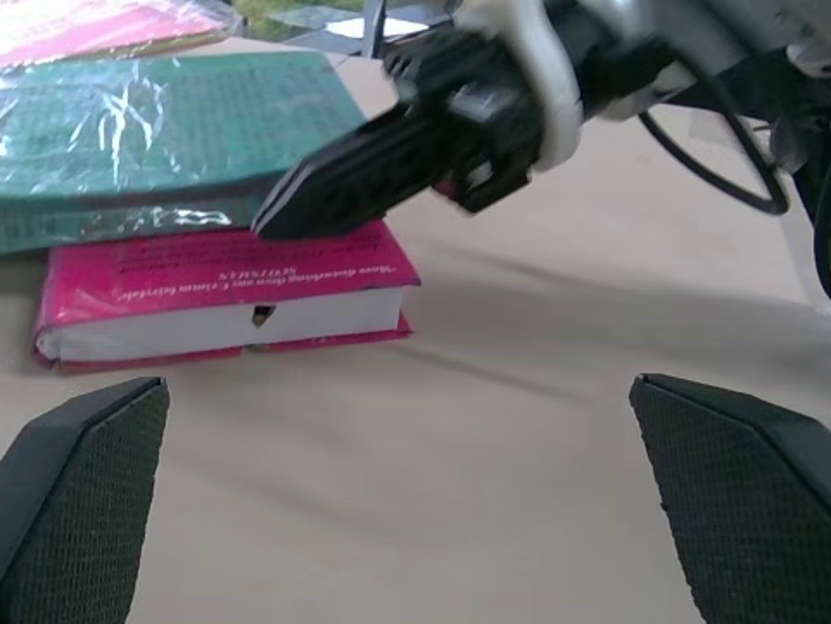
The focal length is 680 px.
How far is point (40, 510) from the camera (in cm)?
6.3
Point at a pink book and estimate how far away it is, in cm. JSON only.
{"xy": [206, 292], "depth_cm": 27.6}
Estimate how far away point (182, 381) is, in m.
0.265
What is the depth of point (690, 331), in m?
0.326
